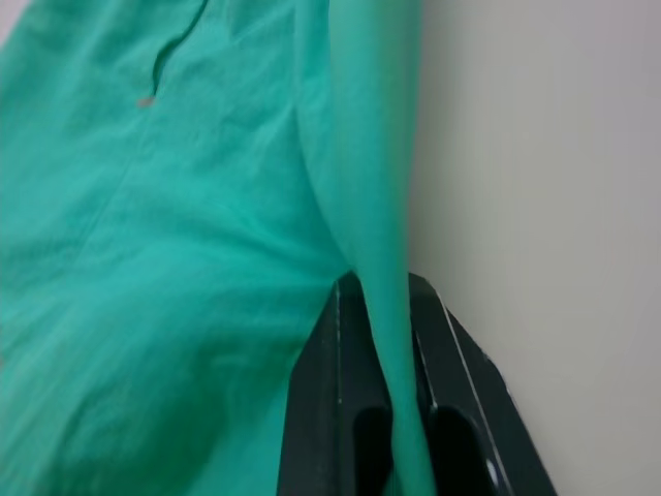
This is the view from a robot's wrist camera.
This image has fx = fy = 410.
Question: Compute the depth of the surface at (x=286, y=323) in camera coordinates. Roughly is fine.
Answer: 9 centimetres

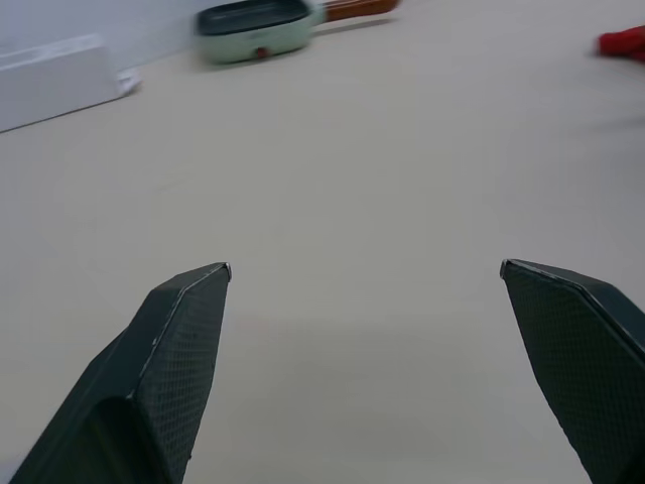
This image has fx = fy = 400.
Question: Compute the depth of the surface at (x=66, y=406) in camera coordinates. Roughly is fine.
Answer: 6 centimetres

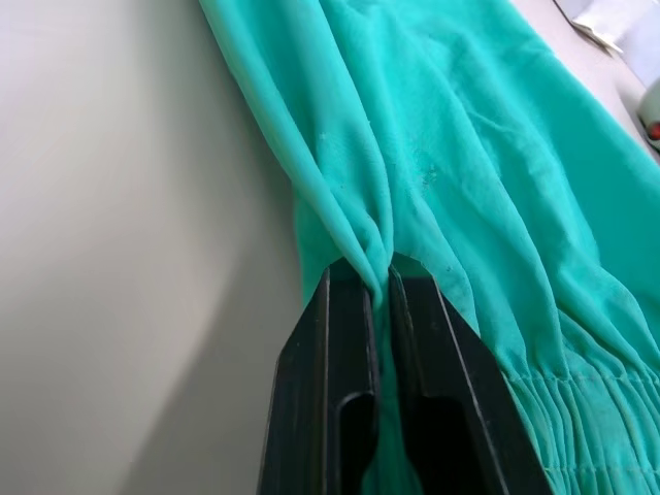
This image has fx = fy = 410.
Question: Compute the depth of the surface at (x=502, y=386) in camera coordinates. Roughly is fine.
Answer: 6 centimetres

